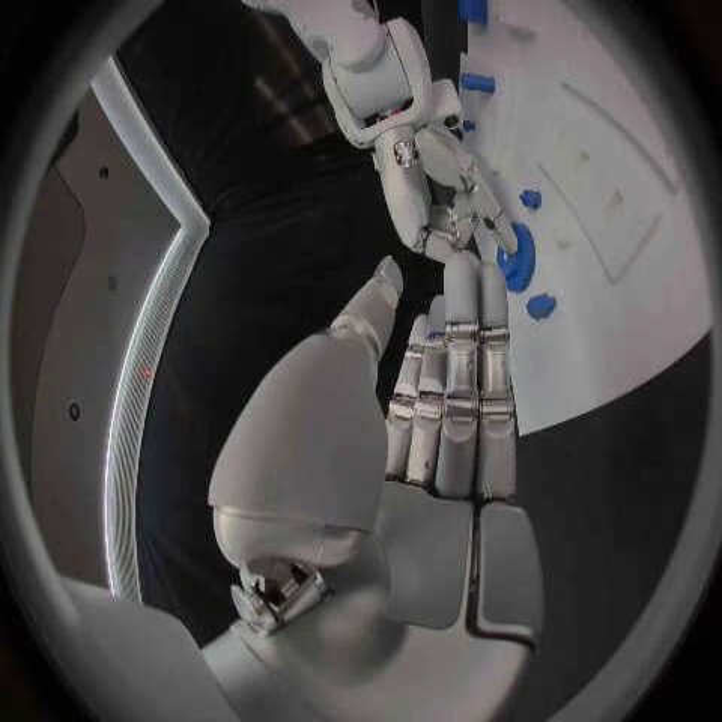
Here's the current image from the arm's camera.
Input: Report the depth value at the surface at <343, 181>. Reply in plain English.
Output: 1058 mm.
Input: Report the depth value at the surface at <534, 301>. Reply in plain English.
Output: 141 mm.
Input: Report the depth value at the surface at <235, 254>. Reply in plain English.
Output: 1048 mm.
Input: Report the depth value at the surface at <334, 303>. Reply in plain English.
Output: 799 mm.
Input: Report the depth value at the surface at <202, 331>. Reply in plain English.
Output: 888 mm.
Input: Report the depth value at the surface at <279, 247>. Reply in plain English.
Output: 972 mm.
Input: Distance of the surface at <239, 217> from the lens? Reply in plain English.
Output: 1197 mm from the camera.
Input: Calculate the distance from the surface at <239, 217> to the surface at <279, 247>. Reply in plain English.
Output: The distance is about 620 mm.
